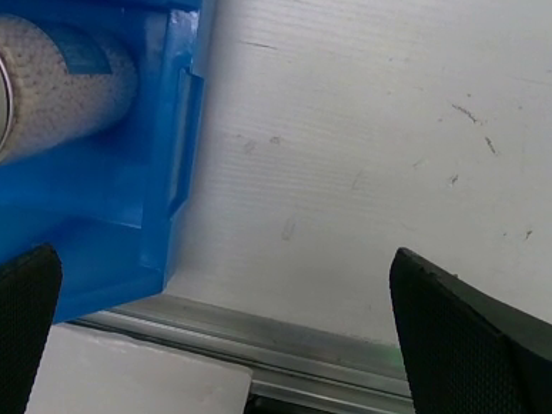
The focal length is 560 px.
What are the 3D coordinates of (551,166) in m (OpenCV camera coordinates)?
(0.148, -0.022, 0.306)

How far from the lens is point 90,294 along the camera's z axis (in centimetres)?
24.4

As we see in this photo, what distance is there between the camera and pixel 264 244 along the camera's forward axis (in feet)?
1.083

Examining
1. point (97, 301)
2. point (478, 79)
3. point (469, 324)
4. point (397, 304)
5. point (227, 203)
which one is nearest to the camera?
point (469, 324)

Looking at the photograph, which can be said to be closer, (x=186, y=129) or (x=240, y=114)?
(x=186, y=129)

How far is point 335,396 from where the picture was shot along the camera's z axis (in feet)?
1.156

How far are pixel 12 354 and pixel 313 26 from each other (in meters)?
0.235

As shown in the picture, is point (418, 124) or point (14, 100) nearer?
point (14, 100)

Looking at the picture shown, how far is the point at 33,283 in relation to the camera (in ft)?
0.421

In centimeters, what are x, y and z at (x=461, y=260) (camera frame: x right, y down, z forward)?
(10.5, 3.0, 32.3)

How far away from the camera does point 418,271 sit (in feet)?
0.416

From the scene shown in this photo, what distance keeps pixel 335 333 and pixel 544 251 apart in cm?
12.6

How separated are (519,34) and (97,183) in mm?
246

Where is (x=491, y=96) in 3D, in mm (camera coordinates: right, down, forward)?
(114, -59, 299)

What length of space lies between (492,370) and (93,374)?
12.53 inches

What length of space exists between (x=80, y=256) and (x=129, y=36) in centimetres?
12.3

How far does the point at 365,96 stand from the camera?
30.5cm

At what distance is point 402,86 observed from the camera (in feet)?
0.990

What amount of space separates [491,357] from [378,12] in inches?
9.45

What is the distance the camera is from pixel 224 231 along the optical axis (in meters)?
0.331

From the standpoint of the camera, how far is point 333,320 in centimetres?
33.9

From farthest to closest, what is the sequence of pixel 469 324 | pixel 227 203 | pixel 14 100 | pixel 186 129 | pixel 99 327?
pixel 99 327, pixel 227 203, pixel 186 129, pixel 14 100, pixel 469 324
